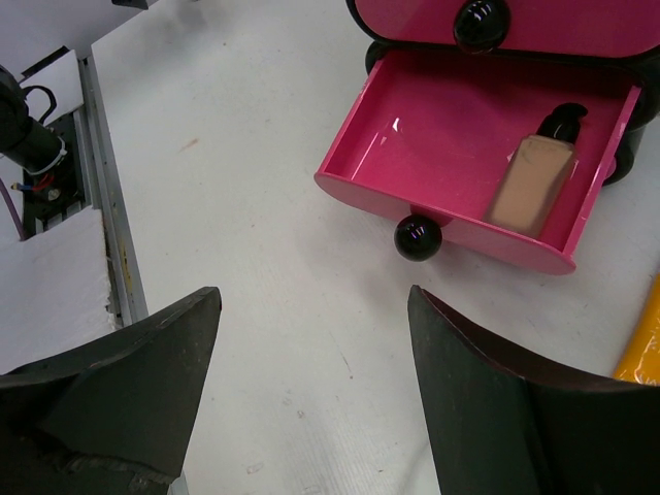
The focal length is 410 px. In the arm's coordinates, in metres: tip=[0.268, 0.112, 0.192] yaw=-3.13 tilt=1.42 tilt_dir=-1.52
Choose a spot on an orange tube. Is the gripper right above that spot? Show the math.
Orange tube: pixel (637, 366)
Spot straight below the gripper: (390, 392)
Offset right in the image: about 0.156 m
Offset up in the image: about 0.003 m
Image right, in the arm's axes = (cos(yaw), sin(yaw)) = (cos(-3.13), sin(-3.13)) = (-1.000, -0.012)
Image up, in the arm's axes = (-sin(yaw), cos(yaw)) = (0.012, -1.000)
Move = offset right * image right + offset up * image up = 0.156 * (-1.000, -0.012) + 0.003 * (0.012, -1.000) = (-0.156, -0.005) m
New position = tip + move = (0.268, 0.112) + (-0.156, -0.005) = (0.112, 0.107) m
Length of the move = sqrt((-0.156)^2 + (-0.005)^2) = 0.156 m
Lined up (within 0.02 m)? 0.156 >= 0.02, so no
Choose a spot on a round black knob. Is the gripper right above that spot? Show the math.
Round black knob: pixel (418, 236)
Spot straight below the gripper: (390, 392)
Offset right in the image: about 0.037 m
Offset up in the image: about 0.075 m
Image right, in the arm's axes = (cos(yaw), sin(yaw)) = (cos(-3.13), sin(-3.13)) = (-1.000, -0.012)
Image up, in the arm's axes = (-sin(yaw), cos(yaw)) = (0.012, -1.000)
Move = offset right * image right + offset up * image up = 0.037 * (-1.000, -0.012) + 0.075 * (0.012, -1.000) = (-0.036, -0.075) m
New position = tip + move = (0.268, 0.112) + (-0.036, -0.075) = (0.232, 0.037) m
Length of the move = sqrt((-0.036)^2 + (-0.075)^2) = 0.083 m
Lined up (within 0.02 m)? 0.083 >= 0.02, so no
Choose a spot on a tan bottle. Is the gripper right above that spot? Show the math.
Tan bottle: pixel (541, 162)
Spot straight below the gripper: (390, 392)
Offset right in the image: about 0.113 m
Offset up in the image: about 0.106 m
Image right, in the arm's axes = (cos(yaw), sin(yaw)) = (cos(-3.13), sin(-3.13)) = (-1.000, -0.012)
Image up, in the arm's axes = (-sin(yaw), cos(yaw)) = (0.012, -1.000)
Move = offset right * image right + offset up * image up = 0.113 * (-1.000, -0.012) + 0.106 * (0.012, -1.000) = (-0.112, -0.107) m
New position = tip + move = (0.268, 0.112) + (-0.112, -0.107) = (0.156, 0.005) m
Length of the move = sqrt((-0.112)^2 + (-0.107)^2) = 0.155 m
Lined up (within 0.02 m)? 0.155 >= 0.02, so no
